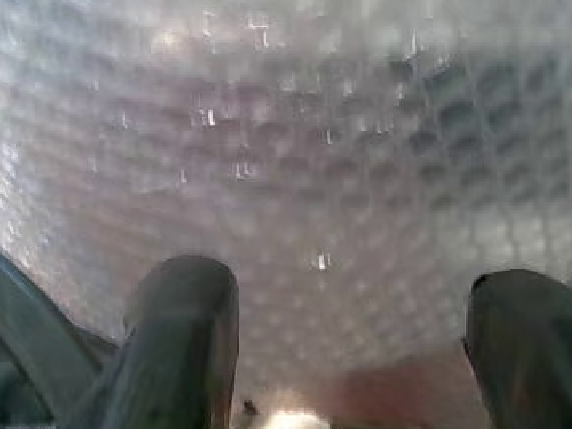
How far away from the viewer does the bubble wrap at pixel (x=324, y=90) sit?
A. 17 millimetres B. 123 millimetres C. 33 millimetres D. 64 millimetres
B. 123 millimetres
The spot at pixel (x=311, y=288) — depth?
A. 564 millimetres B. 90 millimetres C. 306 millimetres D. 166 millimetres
D. 166 millimetres
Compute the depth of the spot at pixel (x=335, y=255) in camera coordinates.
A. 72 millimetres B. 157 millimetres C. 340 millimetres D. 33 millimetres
B. 157 millimetres
